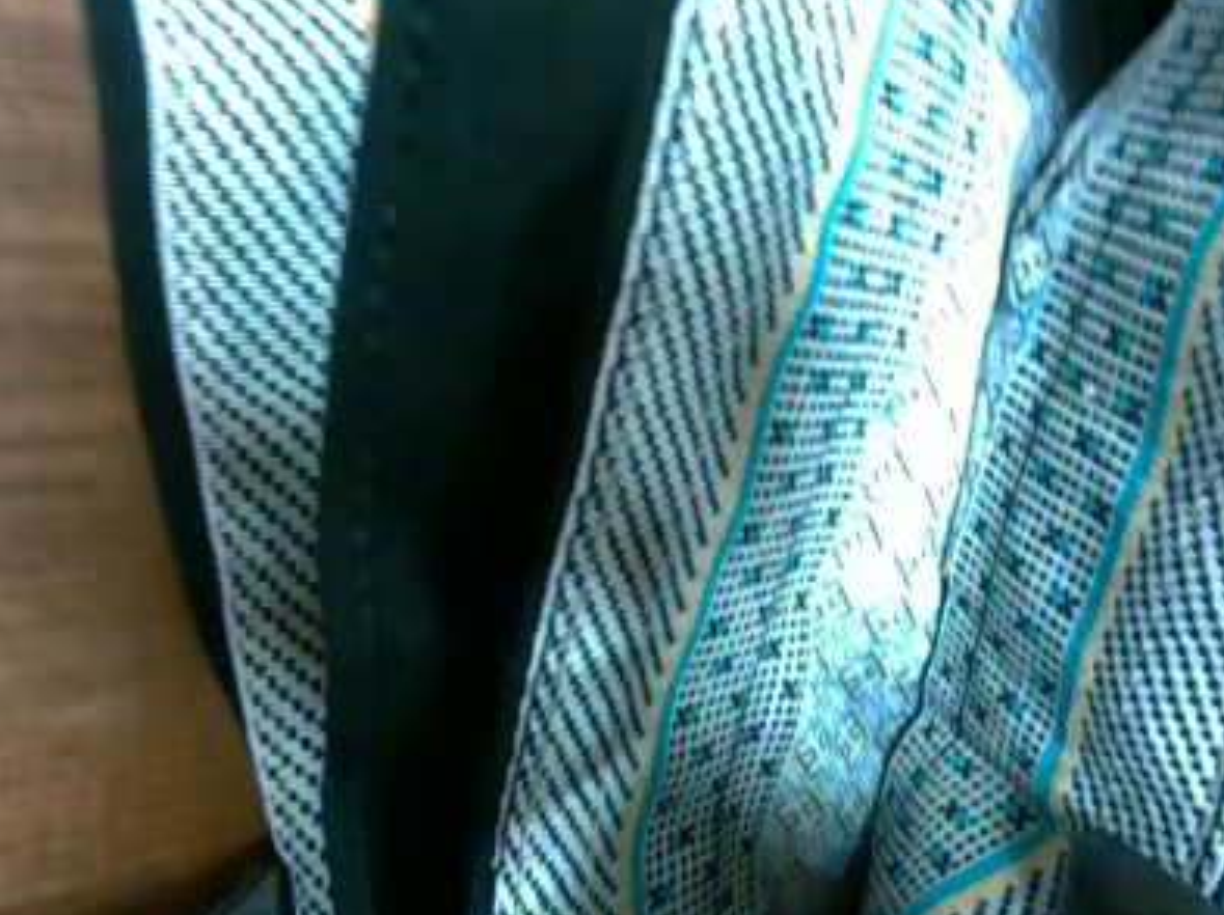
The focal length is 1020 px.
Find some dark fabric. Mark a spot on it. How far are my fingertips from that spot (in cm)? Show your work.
Where the fingertips would meet: pixel (687, 879), depth ≈ 9.5 cm
Dark fabric: pixel (434, 533), depth ≈ 9.2 cm
Ahead = object depth − fingertip depth = 9.2 − 9.5 = -0.3 cm
Right of the fingertips ≈ -2.3 cm
Down from the fingertips ≈ -3.3 cm
Straight-line distance = √(ahead² + right² + down²) = √((-0.3)² + (-2.3)² + (-3.3)²) = 4.0 cm
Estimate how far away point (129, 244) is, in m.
0.083
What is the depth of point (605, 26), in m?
0.086
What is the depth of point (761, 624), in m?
0.105
